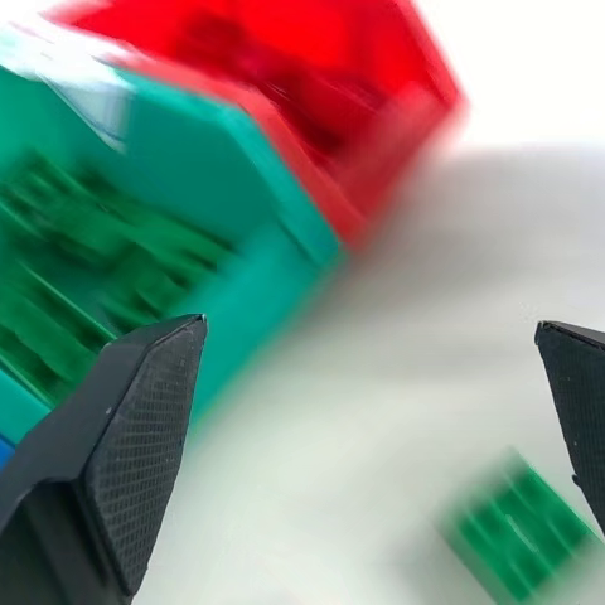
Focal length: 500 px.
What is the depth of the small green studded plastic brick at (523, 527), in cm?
14.0
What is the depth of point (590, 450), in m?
0.08
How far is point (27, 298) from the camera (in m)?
0.19
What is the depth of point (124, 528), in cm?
6.4
